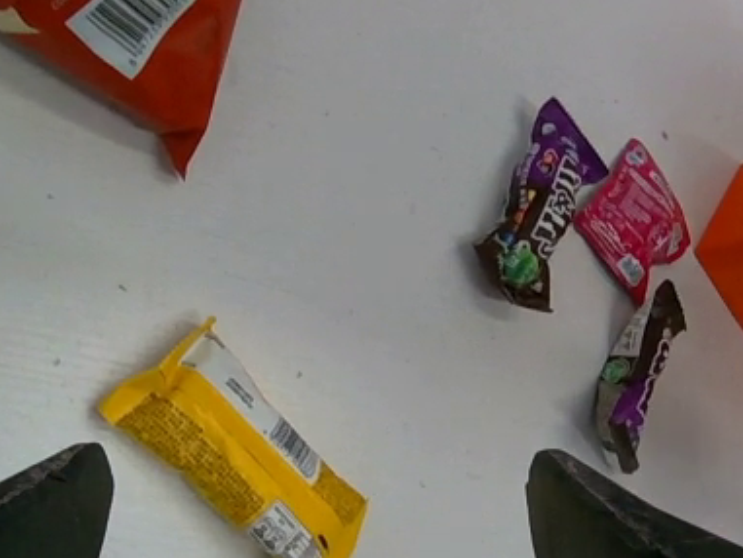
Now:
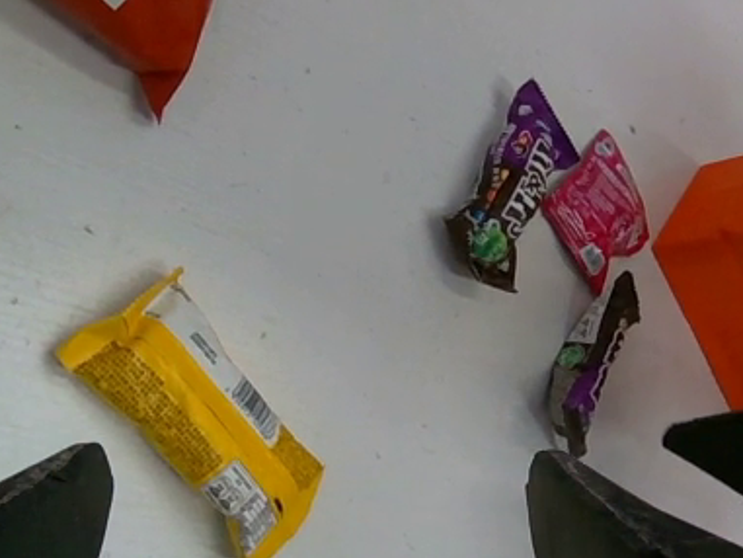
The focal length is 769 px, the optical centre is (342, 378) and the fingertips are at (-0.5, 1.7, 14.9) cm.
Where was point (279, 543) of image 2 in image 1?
out of view
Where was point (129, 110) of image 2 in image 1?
[154, 170]
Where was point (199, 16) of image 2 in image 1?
[213, 76]
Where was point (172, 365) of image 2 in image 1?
[209, 412]
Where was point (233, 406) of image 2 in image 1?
[271, 448]
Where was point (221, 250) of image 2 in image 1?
[252, 296]
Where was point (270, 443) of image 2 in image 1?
[310, 481]
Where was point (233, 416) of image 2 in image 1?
[272, 457]
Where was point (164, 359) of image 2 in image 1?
[201, 407]
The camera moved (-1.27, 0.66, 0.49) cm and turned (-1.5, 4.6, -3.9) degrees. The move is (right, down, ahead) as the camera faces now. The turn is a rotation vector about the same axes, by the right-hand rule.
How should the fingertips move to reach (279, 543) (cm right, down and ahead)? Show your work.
Match in image 1: out of view, so can't triangulate
Estimated depth ≈ 36.1 cm
Right of the camera = (x − centre x) × depth ÷ focal length = (279 − 342) × 36.1 ÷ 769 = -3.0 cm
Down from the camera = (y − centre y) × depth ÷ focal length = (543 − 378) × 36.1 ÷ 769 = 7.7 cm
From the fingertips = (right, down, depth) − fingertips = (-3.0, 7.7, 36.1) − (-0.5, 1.7, 14.9) = (-2.5, 6.0, 21.2) cm
Is that point where the fingertips would close? no
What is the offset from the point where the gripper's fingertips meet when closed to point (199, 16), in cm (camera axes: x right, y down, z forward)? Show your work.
Match in image 1: (213, 76)
Lens distortion: small
With the camera's turn undone = (213, 76) rotated by (1.5, -4.6, 3.9) degrees = (169, 37)
Parallax in x = 169 − 199 = -30 px
Pixels from centre = 169 − 342 = -173 px
Depth = (focal length × move right − pixels from centre × move ahead) ÷ parallax = (769 × (-1.27) − (-173) × 0.49) ÷ (-30) = (-976.63 − (-84.77)) ÷ (-30) = -891.86 ÷ (-30) = 29.7 cm
Right of the camera = (x − centre x) × depth ÷ focal length = (199 − 342) × 29.7 ÷ 769 = -5.5 cm
Down from the camera = (y − centre y) × depth ÷ focal length = (16 − 378) × 29.7 ÷ 769 = -14.0 cm
From the fingertips = (right, down, depth) − fingertips = (-5.5, -14.0, 29.7) − (-0.5, 1.7, 14.9) = (-5.0, -15.7, 14.8) cm
Is that point where the fingertips would close? no
